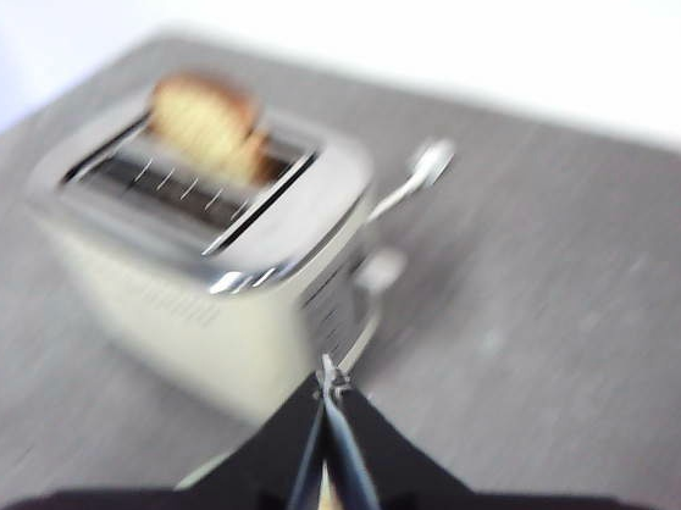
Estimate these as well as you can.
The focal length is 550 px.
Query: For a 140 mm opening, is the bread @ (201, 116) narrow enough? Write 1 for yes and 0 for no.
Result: 1
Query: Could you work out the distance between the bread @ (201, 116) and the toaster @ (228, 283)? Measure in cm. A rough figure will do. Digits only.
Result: 14
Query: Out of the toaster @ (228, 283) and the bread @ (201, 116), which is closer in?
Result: toaster
